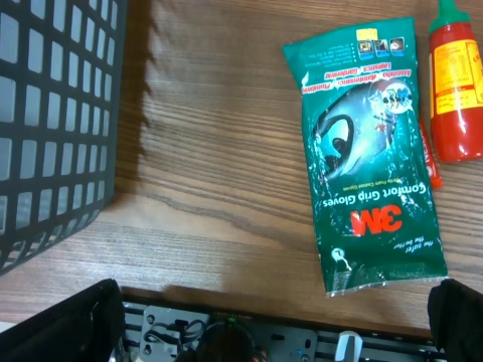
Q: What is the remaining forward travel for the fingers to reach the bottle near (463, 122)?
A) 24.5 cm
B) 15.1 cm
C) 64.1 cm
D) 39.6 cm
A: A
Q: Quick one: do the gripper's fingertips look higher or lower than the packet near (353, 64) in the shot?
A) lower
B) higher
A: A
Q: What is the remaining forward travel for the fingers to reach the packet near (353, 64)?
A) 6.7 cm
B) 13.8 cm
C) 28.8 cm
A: C
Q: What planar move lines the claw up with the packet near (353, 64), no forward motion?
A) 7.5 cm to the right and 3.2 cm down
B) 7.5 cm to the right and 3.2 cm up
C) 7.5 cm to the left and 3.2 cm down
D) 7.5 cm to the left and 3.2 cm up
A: B
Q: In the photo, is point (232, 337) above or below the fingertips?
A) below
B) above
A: A
